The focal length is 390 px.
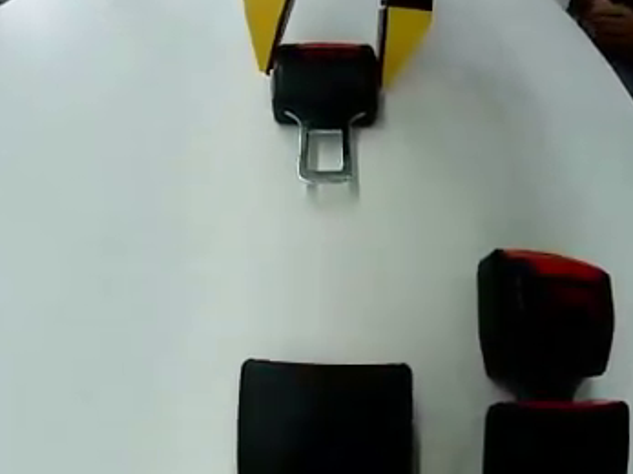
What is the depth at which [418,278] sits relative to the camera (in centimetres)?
14.7

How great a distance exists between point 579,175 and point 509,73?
81mm

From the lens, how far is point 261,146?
0.583ft

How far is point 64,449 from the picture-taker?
116mm

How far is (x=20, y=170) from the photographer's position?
0.609 ft

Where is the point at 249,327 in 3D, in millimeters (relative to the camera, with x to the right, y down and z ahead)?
(-25, 33, 139)

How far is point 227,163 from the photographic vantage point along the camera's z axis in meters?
0.174

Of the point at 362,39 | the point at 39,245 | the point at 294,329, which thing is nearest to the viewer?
the point at 294,329

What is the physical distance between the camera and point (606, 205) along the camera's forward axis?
167mm

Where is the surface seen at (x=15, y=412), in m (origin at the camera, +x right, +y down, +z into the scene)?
(-0.138, 0.069, 0.122)

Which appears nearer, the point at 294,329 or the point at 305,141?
the point at 294,329

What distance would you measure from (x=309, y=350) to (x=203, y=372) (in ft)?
0.132

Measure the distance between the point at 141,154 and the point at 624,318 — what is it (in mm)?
249

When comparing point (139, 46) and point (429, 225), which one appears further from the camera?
point (139, 46)

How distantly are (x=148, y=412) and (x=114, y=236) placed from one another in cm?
8.1

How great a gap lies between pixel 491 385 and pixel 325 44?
0.570 feet

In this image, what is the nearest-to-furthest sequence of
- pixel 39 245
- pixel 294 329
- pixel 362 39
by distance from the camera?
pixel 294 329
pixel 39 245
pixel 362 39

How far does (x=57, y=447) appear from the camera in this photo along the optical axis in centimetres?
11.6

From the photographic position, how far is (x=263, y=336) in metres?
0.137

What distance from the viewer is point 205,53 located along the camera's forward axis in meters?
0.218

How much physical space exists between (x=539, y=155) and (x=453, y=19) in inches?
5.24

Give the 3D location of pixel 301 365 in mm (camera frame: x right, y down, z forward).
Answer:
(-4, 36, 103)

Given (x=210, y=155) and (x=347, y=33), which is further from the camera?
(x=347, y=33)
